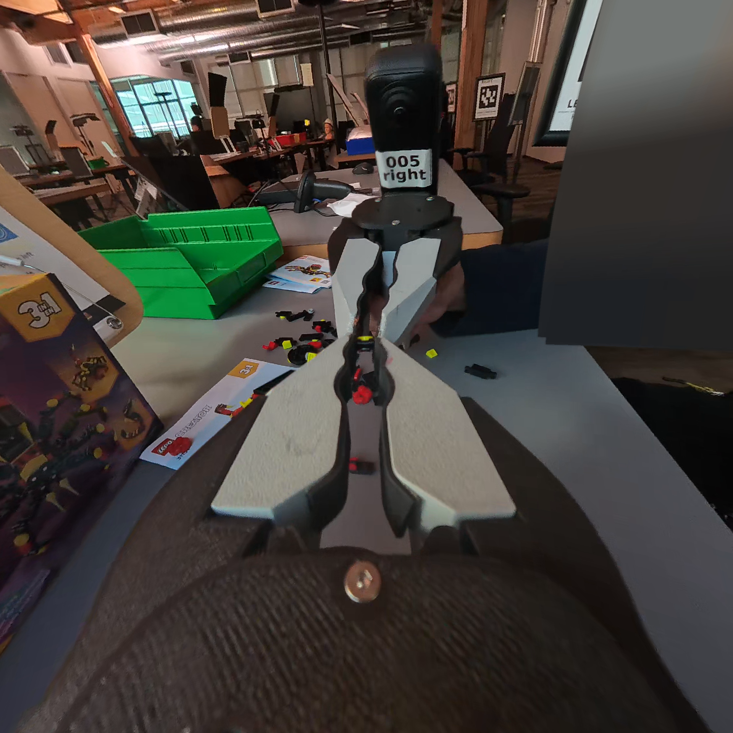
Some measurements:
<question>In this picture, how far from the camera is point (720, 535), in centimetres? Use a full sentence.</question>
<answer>The camera is separated from point (720, 535) by 16.5 centimetres.</answer>
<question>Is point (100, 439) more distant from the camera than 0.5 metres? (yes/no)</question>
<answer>No</answer>
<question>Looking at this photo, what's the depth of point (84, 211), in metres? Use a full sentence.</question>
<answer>Point (84, 211) has a depth from the camera of 1.692 metres.</answer>
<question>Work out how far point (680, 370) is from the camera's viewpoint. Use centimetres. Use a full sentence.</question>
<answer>Point (680, 370) appears at a camera distance of 126.0 centimetres.</answer>
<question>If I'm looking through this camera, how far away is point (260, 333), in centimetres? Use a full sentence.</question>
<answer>The camera sees point (260, 333) at a depth of 38.4 centimetres.</answer>
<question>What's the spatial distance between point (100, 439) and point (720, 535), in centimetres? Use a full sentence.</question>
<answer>Taking depth into account, point (100, 439) and point (720, 535) are 37.5 centimetres apart.</answer>
